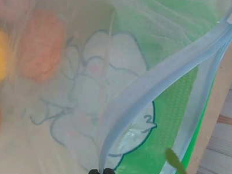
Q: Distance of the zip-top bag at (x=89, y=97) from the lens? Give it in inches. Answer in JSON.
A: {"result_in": 13.7}
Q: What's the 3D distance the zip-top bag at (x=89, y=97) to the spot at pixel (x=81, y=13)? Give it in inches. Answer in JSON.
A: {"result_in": 5.1}
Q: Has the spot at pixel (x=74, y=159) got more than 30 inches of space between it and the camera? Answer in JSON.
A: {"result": false}
